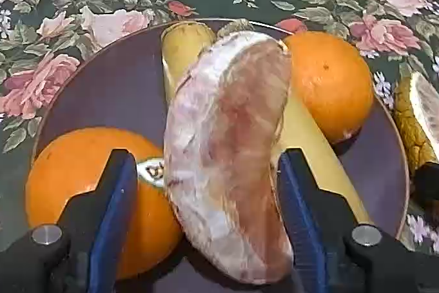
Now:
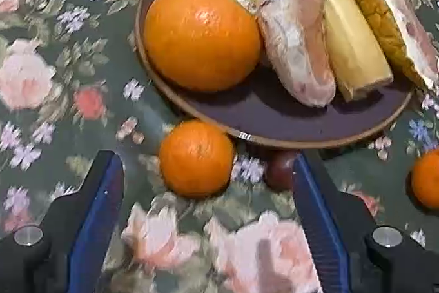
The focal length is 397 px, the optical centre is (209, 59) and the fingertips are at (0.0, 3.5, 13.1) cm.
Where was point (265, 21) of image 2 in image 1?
[176, 207]
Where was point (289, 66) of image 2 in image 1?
[218, 258]
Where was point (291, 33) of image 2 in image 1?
[215, 221]
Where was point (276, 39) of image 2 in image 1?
[195, 230]
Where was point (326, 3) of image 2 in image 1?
[274, 149]
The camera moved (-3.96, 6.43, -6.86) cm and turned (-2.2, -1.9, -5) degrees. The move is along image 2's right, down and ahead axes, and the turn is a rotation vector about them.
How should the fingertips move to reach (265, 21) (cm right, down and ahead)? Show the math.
In image 1: (176, 207)
Lens distortion: small
With the camera's turn undone = (176, 207) rotated by (2.2, 1.9, 5) degrees = (178, 187)
Shift in y = 187 − 21 = 166 px
Pixels from centre = 187 − 59 = 128 px
Depth = (focal length × move down − pixels from centre × move ahead) / shift = (397 × 6.43 − 128 × (-6.86)) / 166 = (2552.71 − (-878.08)) / 166 = 3430.79 / 166 = 20.7 cm
Right of the camera = (x − centre x) × depth / focal length = (265 − 209) × 20.7 / 397 = 2.9 cm
Down from the camera = (y − centre y) × depth / focal length = (21 − 59) × 20.7 / 397 = -2.0 cm
Offset = (right, down, depth) − fingertips = (2.9, -2.0, 20.7) − (0.0, 3.5, 13.1) = (2.9, -5.5, 7.6) cm
Is that point where the fingertips would close? no
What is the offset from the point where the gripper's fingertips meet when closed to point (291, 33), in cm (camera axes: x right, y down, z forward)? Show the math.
In image 1: (215, 221)
Lens distortion: large, but it has little effect on this depth
With the camera's turn undone = (215, 221) rotated by (2.2, 1.9, 5) degrees = (215, 204)
Shift in y = 204 − 33 = 171 px
Pixels from centre = 204 − 59 = 145 px
Depth = (focal length × move down − pixels from centre × move ahead) / shift = (397 × 6.43 − 145 × (-6.86)) / 171 = (2552.71 − (-994.7)) / 171 = 3547.41 / 171 = 20.7 cm
Right of the camera = (x − centre x) × depth / focal length = (291 − 209) × 20.7 / 397 = 4.3 cm
Down from the camera = (y − centre y) × depth / focal length = (33 − 59) × 20.7 / 397 = -1.4 cm
Offset = (right, down, depth) − fingertips = (4.3, -1.4, 20.7) − (0.0, 3.5, 13.1) = (4.3, -4.9, 7.6) cm
Is that point where the fingertips would close? no
